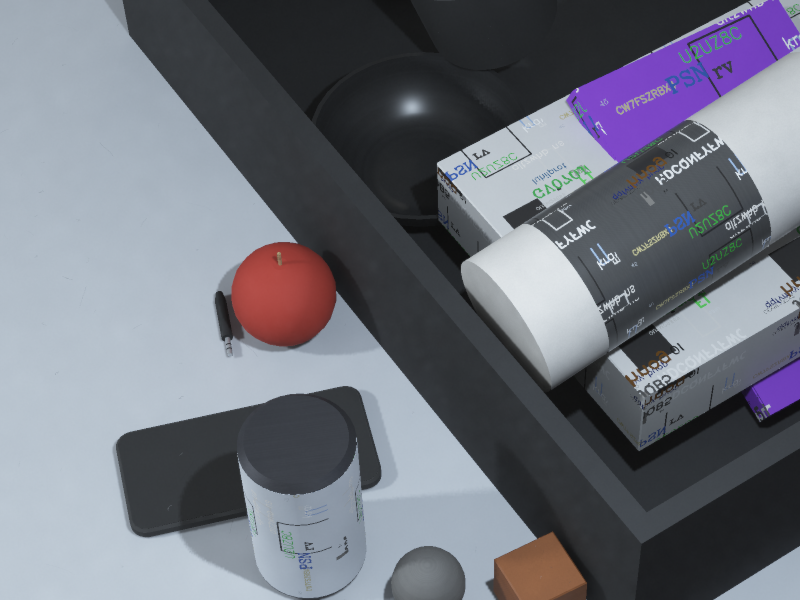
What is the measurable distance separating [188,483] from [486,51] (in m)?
0.354

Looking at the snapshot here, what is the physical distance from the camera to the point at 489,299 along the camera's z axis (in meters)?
1.174

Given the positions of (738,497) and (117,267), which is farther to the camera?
(117,267)

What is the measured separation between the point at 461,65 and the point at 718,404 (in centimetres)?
29.7

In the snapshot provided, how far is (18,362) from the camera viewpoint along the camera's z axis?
1.326 m

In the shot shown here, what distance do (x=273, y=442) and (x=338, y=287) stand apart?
0.750 feet

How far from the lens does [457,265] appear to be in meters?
1.358

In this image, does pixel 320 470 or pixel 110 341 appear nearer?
pixel 320 470

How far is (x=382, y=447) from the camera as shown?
1277mm

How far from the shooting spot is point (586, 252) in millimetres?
1145

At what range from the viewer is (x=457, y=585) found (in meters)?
1.180

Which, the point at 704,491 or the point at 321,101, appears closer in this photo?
the point at 704,491

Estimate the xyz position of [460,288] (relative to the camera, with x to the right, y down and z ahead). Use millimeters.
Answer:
(39, -7, 1347)

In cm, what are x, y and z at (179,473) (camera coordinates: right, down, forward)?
(-13.4, 10.5, 126.1)

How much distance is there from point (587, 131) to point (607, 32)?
210 mm

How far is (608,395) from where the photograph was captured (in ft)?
3.992

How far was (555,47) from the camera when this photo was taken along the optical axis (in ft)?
4.842

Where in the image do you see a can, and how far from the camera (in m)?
(303,494), 1.120 m
